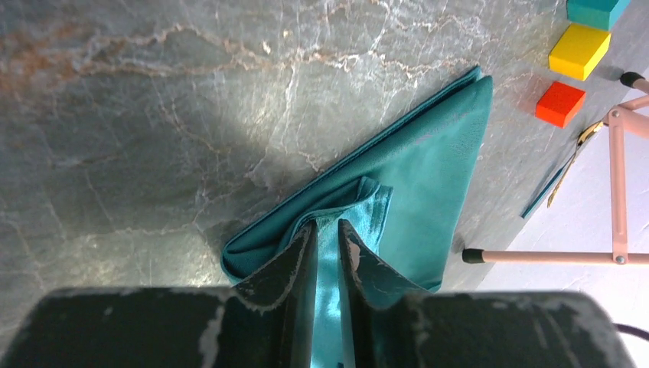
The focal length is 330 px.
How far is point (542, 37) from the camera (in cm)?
21.1
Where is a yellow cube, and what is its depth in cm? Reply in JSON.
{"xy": [580, 50], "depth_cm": 22.4}
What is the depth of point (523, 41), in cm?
19.6
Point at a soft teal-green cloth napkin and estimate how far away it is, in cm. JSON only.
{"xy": [406, 172], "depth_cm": 17.2}
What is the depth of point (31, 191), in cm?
7.3
